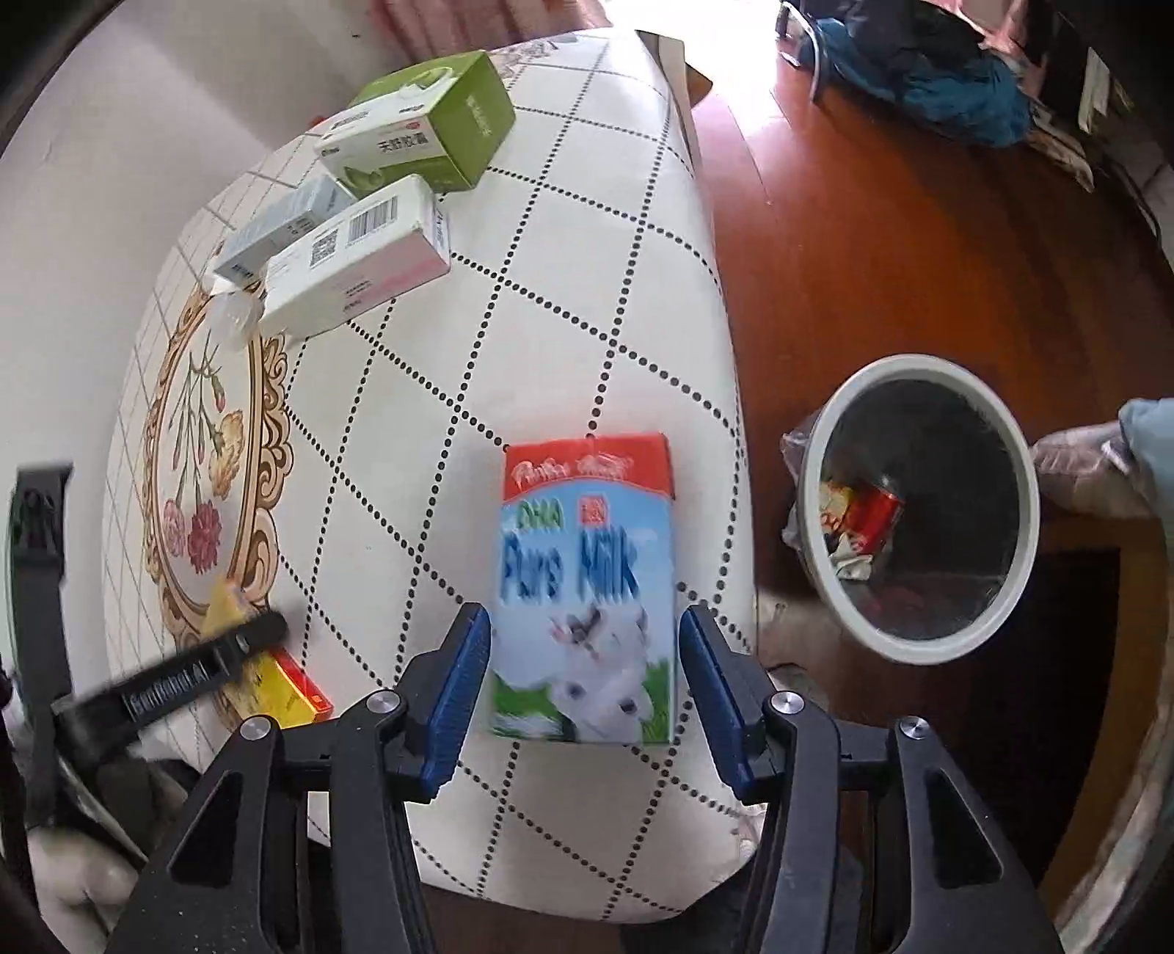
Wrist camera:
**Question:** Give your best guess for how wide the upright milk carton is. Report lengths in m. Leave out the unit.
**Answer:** 0.045

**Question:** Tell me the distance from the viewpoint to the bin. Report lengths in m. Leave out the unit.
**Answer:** 0.259

